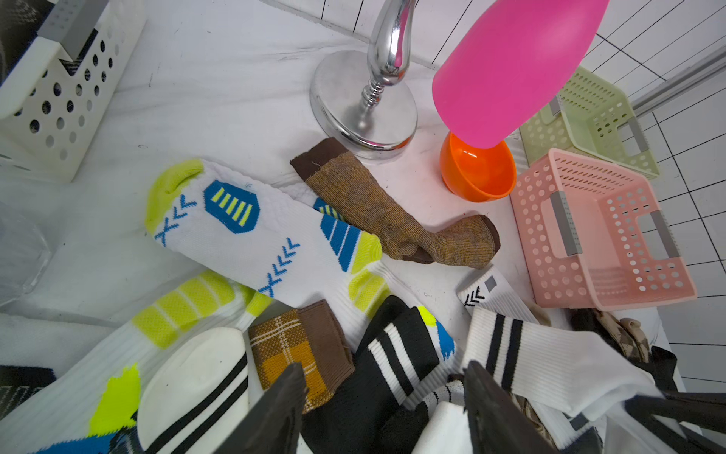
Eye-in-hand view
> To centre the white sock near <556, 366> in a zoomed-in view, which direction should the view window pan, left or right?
right
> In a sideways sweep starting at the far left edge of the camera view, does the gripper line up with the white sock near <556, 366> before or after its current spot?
after
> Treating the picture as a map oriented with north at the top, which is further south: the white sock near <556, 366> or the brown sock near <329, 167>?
the white sock
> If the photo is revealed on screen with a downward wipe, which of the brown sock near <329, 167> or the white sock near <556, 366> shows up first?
the brown sock
